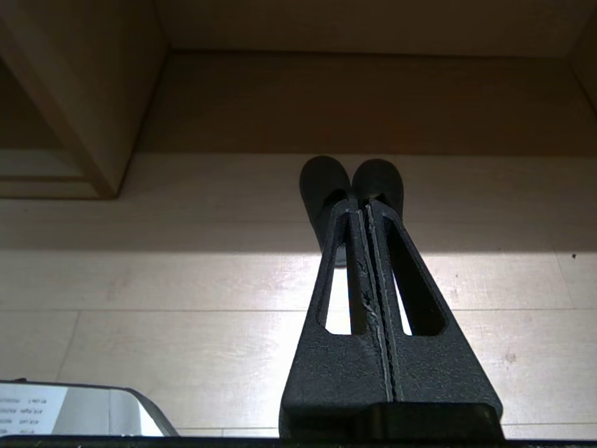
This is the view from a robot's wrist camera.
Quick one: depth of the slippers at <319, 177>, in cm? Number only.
85.8
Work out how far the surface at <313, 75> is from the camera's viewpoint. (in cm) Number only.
108.6
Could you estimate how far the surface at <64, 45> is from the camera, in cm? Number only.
70.2
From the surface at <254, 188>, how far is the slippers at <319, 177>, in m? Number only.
0.147
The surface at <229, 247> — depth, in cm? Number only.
81.8
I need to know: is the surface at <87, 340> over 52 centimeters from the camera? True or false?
true
